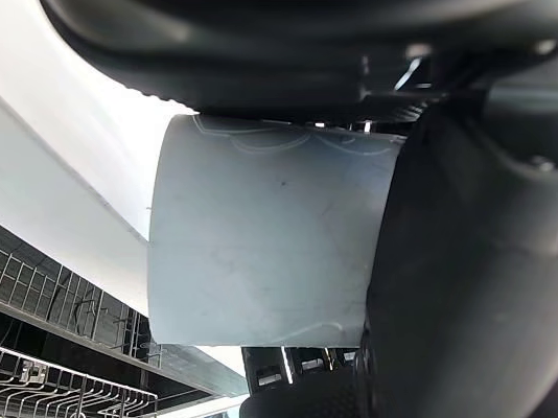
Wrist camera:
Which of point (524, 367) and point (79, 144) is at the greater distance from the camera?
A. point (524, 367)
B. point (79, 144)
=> B.
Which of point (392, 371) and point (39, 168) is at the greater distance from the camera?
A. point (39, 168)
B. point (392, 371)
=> A.
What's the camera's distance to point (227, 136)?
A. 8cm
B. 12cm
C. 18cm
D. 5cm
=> A.
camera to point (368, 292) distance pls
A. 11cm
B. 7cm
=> B.
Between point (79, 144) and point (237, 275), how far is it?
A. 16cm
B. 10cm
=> B.
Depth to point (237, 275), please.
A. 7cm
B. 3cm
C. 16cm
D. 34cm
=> A.
